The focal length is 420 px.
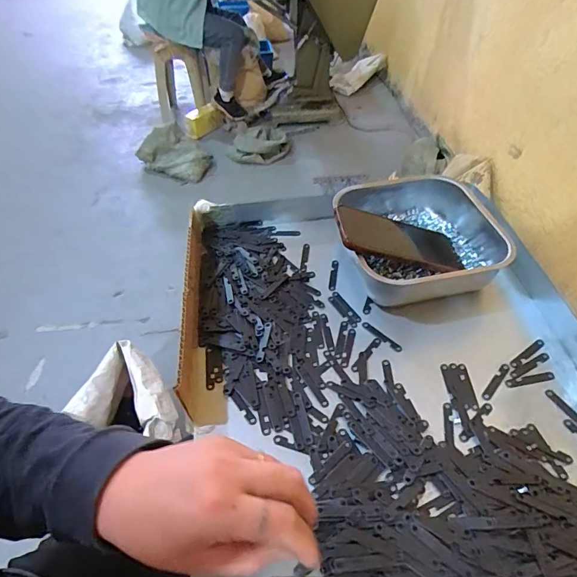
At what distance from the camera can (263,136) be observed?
2360 mm

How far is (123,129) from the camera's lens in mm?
2559

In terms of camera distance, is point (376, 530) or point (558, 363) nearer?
point (376, 530)

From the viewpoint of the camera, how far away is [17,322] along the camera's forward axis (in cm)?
158.6

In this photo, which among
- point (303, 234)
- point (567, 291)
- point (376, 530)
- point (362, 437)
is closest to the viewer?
point (376, 530)

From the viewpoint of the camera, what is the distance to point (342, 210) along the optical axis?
1.678ft

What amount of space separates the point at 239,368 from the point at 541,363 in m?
0.317

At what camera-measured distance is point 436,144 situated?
209.2 cm

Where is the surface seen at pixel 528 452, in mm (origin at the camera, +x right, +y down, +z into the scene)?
(214, 147, 379)

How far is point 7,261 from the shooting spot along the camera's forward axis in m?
1.877

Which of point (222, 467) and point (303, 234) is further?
point (303, 234)

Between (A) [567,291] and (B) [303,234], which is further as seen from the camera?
(A) [567,291]

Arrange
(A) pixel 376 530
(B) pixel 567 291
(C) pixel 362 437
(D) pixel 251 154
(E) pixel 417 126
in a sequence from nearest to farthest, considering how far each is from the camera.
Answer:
(A) pixel 376 530 < (C) pixel 362 437 < (B) pixel 567 291 < (D) pixel 251 154 < (E) pixel 417 126

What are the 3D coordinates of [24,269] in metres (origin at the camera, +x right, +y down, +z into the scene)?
(-1.159, -0.083, 1.837)

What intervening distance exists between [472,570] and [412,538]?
1.82 inches

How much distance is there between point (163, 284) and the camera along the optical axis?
1.725 metres

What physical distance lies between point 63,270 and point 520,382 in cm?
185.4

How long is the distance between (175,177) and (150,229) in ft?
1.474

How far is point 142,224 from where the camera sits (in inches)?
74.66

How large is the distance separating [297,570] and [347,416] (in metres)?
0.134

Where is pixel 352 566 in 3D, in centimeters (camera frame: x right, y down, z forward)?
(4.8, 20.7, 31.3)

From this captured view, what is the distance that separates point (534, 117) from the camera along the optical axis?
1.674 metres

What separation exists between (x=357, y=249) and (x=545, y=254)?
1449 mm
